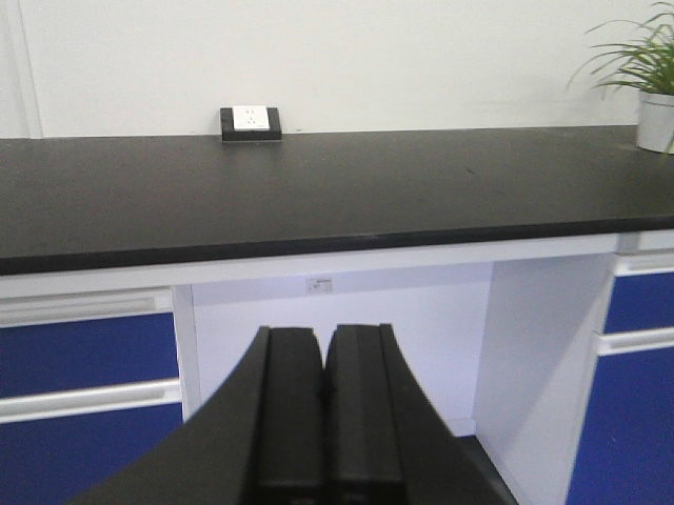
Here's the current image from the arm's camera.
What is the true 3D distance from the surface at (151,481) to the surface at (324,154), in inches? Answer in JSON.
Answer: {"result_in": 42.6}
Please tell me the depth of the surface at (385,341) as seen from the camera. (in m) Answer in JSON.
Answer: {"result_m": 0.111}
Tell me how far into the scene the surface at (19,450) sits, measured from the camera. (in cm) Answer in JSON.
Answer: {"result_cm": 71.8}
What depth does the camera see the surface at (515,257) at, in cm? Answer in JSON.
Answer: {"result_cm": 76.5}
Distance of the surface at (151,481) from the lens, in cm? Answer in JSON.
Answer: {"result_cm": 6.8}
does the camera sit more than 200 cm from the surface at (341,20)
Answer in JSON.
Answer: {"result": false}
